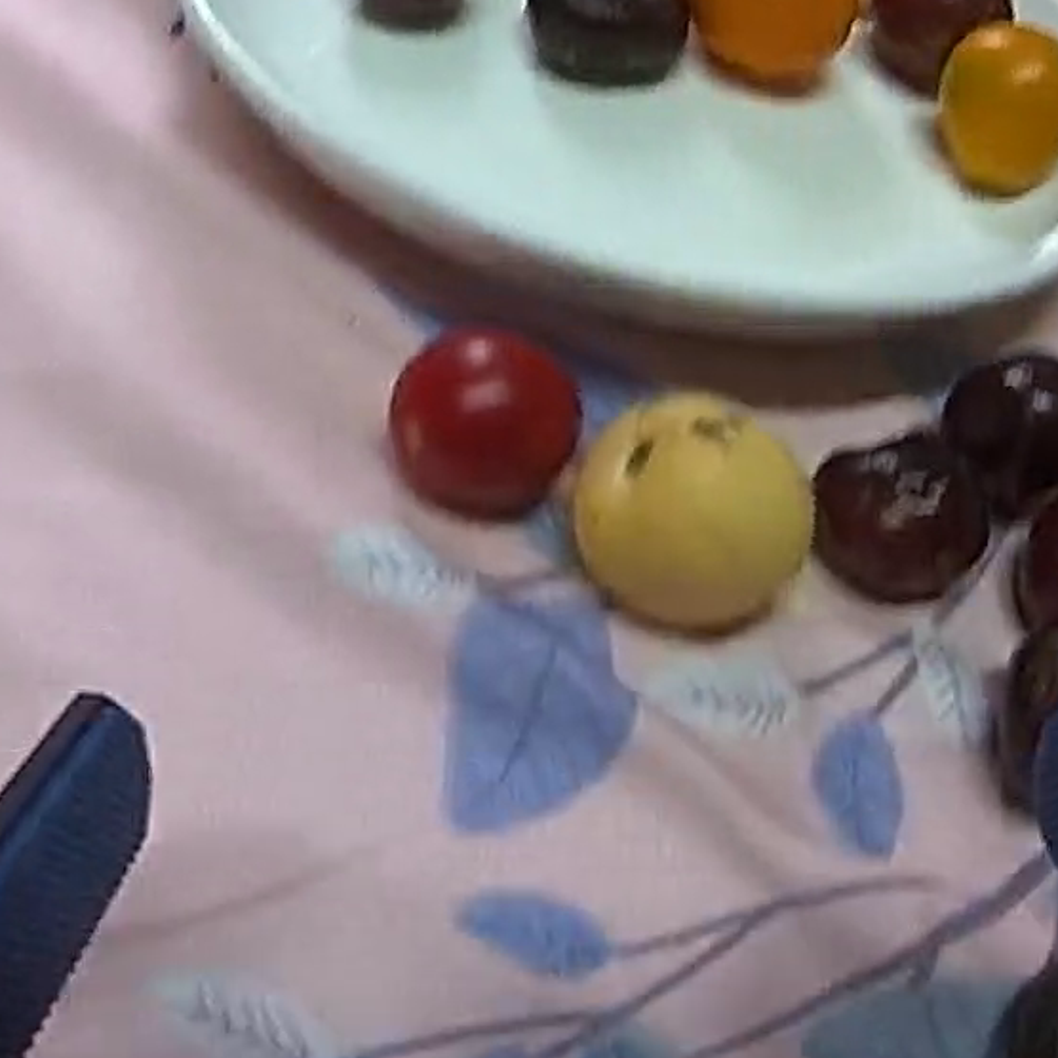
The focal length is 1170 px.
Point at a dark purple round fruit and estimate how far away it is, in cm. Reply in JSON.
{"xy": [899, 529], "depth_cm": 20.0}
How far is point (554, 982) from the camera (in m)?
0.15
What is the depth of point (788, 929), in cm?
16.1
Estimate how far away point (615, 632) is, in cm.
19.1
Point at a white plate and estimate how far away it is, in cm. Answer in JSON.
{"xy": [699, 202], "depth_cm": 26.6}
